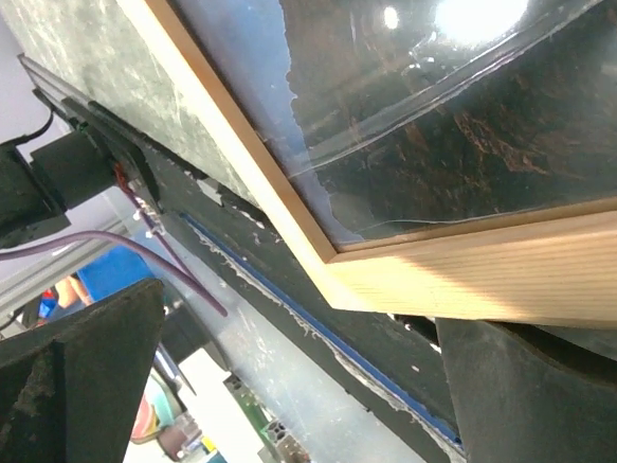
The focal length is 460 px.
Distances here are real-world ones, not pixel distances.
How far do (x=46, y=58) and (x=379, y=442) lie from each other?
497 millimetres

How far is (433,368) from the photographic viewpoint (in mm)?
187

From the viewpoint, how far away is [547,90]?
80 millimetres

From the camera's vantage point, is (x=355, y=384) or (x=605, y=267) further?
(x=355, y=384)

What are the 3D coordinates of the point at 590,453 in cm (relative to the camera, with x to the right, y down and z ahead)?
(3.9, 3.1, 6.3)

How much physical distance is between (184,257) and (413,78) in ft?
1.372

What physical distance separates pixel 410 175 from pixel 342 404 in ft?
0.804

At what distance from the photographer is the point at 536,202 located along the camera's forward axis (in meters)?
0.095

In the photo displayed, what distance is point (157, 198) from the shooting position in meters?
0.403

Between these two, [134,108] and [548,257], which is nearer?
[548,257]

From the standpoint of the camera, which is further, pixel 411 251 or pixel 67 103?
pixel 67 103

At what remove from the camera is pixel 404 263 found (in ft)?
0.419

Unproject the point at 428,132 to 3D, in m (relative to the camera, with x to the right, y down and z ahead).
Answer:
(0.028, -0.023, 0.107)

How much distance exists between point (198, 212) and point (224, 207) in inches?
2.56

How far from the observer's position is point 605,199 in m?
0.083

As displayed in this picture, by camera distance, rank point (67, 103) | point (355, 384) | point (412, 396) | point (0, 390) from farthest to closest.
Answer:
point (67, 103)
point (355, 384)
point (412, 396)
point (0, 390)

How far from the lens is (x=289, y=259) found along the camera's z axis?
0.814ft

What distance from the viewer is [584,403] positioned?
0.064 metres

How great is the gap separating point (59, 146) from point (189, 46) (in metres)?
0.317

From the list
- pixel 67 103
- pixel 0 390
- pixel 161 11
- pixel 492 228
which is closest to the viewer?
pixel 0 390

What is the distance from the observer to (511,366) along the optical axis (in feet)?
0.291

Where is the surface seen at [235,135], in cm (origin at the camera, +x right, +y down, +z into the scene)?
(-2.6, -3.4, 16.3)

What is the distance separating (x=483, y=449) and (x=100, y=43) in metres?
0.316
